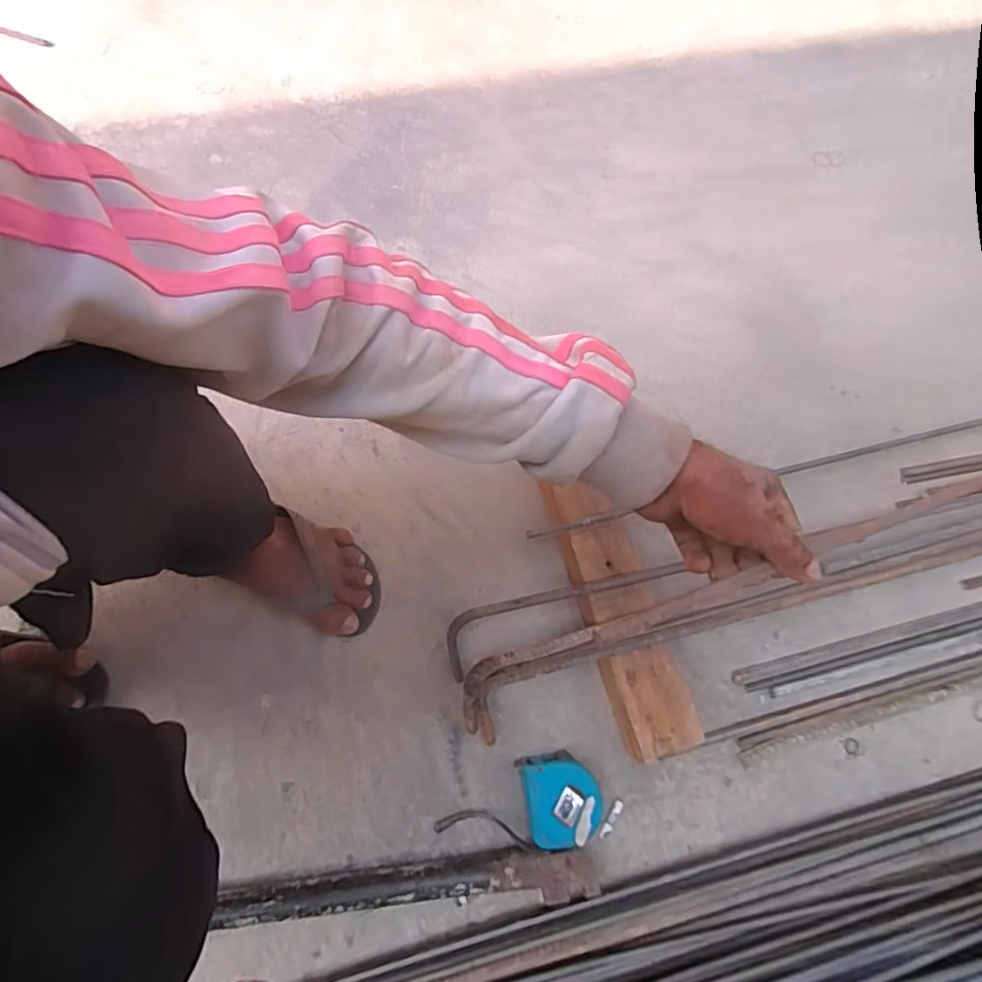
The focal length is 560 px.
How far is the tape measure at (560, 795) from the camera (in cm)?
58.2
